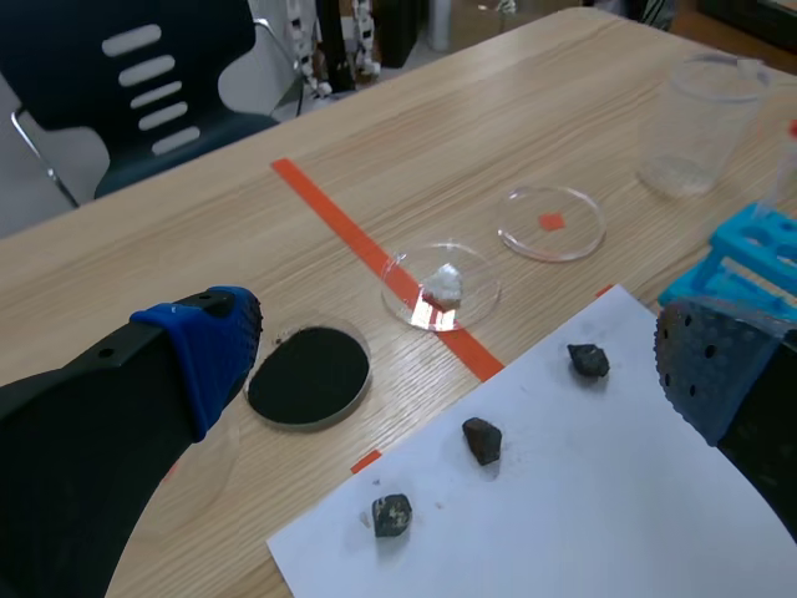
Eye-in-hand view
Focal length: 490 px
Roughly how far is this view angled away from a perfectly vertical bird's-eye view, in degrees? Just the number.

40

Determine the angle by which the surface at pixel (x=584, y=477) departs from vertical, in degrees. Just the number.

90

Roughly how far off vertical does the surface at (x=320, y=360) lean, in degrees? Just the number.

88

